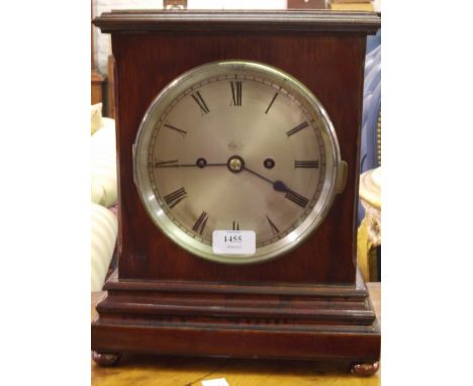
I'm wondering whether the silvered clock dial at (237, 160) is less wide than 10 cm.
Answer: No
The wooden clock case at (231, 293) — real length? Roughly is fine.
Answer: Approx. 35 cm
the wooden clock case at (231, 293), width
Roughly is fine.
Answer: Approx. 24 cm
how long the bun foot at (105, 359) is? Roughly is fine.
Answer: Approx. 3 cm
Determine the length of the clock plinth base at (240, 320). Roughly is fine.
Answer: Approx. 29 cm
